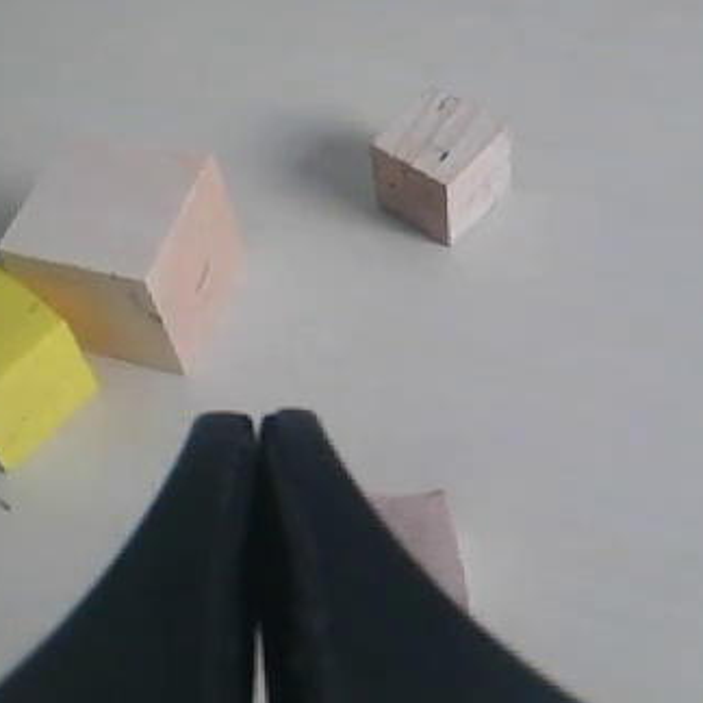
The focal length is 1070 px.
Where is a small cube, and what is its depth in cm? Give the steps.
Pixel: (443, 159)
Endpoints: (397, 216), (483, 113)
Size in the image = sqrt((483 - 397)**2 + (216 - 113)**2) = 134 px
Actual size ~ 6.9 cm
Distance from the camera = focal length * actual size / size in the image = 1070 * 6.9 / 134 = 55.1 cm
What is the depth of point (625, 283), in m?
0.511
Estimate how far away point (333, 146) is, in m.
0.605
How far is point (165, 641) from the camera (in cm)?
7.4
